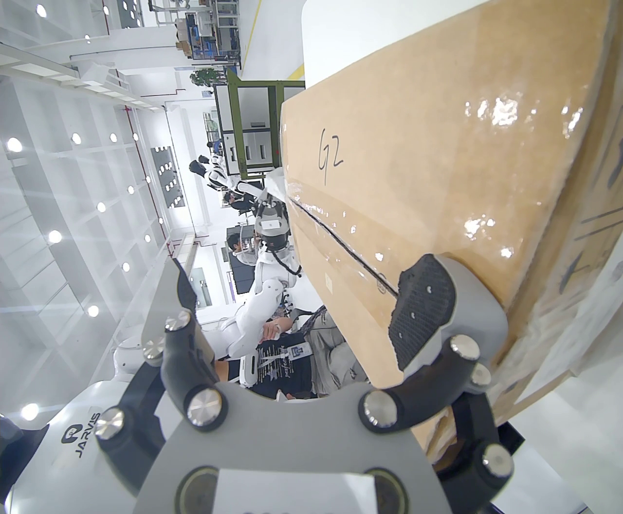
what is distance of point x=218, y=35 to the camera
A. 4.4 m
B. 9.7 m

A

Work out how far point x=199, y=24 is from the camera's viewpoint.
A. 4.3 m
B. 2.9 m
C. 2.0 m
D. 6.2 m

A

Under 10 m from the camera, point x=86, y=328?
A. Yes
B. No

A

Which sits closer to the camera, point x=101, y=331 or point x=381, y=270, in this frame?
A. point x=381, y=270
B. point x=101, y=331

A

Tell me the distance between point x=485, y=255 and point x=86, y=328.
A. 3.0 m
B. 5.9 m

B

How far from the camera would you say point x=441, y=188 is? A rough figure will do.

0.1 m.

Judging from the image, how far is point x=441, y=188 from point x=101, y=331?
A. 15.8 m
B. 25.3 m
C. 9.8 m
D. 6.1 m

D

